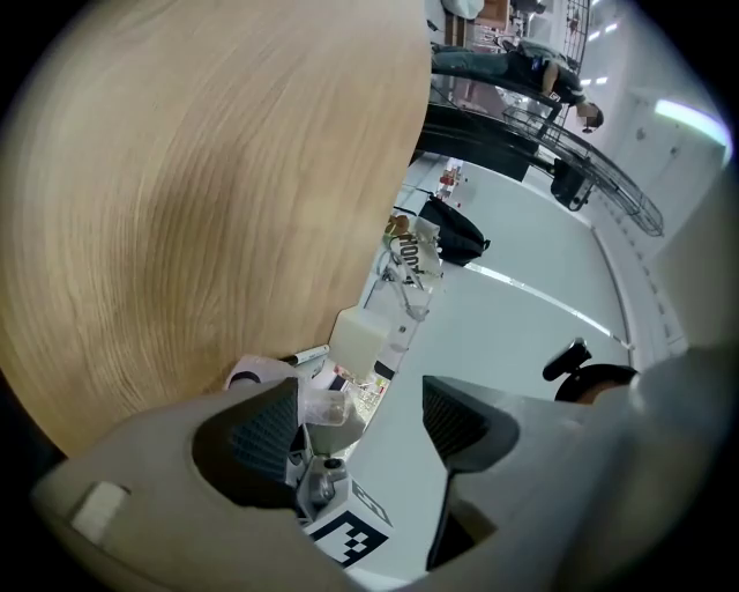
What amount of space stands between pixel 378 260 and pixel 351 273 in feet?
1.447

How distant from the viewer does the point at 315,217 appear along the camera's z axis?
7.30 inches

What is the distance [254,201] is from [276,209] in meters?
0.024

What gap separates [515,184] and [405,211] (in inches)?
83.55

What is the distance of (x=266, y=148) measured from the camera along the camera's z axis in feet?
0.322

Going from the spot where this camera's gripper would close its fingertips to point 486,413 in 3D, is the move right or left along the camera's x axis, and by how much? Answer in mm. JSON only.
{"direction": "right", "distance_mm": 34}

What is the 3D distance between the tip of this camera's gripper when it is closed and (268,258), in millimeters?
140

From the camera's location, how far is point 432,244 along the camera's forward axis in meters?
0.775

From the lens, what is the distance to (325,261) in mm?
240

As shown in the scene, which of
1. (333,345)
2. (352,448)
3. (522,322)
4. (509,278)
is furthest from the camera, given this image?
(509,278)

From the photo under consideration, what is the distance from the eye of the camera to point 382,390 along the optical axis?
73.2cm

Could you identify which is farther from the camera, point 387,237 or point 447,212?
point 447,212

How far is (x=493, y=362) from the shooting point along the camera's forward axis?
0.758 meters

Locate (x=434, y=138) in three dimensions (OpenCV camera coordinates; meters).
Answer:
(0.586, -1.364, 1.176)

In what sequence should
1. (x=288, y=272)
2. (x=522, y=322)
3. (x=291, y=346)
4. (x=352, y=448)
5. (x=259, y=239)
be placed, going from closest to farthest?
(x=259, y=239)
(x=288, y=272)
(x=291, y=346)
(x=352, y=448)
(x=522, y=322)

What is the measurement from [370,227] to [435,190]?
1.370 metres

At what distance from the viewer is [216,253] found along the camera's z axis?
103mm

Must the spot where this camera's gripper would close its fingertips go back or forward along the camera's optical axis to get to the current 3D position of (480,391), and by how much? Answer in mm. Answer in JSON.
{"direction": "back", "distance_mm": 47}

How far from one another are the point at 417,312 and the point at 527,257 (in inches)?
46.63

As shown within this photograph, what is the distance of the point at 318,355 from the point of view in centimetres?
31.5

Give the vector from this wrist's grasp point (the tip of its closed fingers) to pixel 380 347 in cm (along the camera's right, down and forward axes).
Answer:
(1.6, 5.3, 21.9)

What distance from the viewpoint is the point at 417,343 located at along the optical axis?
2.808ft

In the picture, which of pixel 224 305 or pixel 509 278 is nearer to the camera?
pixel 224 305

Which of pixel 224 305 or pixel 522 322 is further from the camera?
pixel 522 322

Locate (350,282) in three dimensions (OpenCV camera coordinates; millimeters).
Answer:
(-36, -21, 350)

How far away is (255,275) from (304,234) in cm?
6.9

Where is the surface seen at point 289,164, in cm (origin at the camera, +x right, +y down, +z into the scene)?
(-6.8, -11.1, 12.3)
